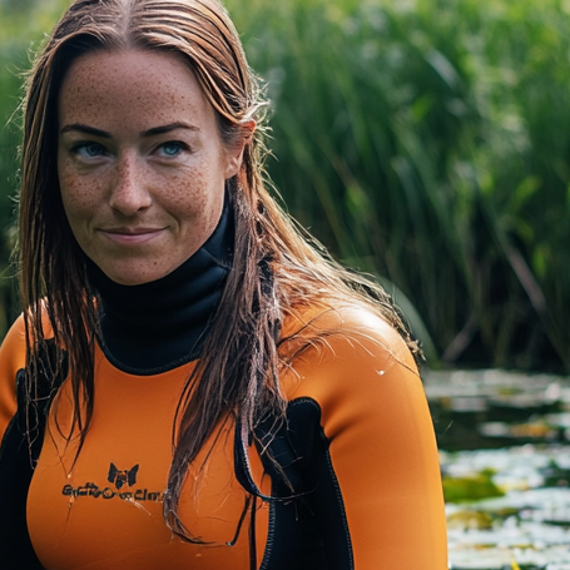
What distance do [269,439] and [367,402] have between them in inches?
5.9

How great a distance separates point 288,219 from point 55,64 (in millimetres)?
514

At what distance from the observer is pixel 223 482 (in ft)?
7.22

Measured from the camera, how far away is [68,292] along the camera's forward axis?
2417mm

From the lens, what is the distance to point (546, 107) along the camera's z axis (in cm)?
591

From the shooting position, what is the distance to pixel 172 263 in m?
2.23

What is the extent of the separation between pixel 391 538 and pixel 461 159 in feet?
13.3

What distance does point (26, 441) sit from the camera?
2.42m

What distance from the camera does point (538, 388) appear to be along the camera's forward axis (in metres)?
5.59

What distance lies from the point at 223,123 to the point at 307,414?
0.45 metres

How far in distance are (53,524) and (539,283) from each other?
395cm

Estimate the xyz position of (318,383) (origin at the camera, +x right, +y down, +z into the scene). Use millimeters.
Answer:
(48, 141, 2205)

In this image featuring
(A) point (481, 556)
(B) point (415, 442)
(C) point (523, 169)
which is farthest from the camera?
(C) point (523, 169)

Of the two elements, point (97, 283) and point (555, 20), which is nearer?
point (97, 283)

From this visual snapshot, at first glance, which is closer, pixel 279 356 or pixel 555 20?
pixel 279 356

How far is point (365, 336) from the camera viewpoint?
2.23m

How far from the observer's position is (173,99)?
2.17 metres

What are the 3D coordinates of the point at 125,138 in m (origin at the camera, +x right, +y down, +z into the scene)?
(-0.22, -0.21, 2.16)

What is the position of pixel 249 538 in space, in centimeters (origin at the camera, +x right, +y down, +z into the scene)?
(-5, 36, 219)

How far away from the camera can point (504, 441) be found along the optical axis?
476cm

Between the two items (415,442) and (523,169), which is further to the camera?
(523,169)

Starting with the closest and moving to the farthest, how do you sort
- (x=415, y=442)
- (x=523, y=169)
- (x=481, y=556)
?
1. (x=415, y=442)
2. (x=481, y=556)
3. (x=523, y=169)

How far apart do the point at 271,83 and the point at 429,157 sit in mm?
772
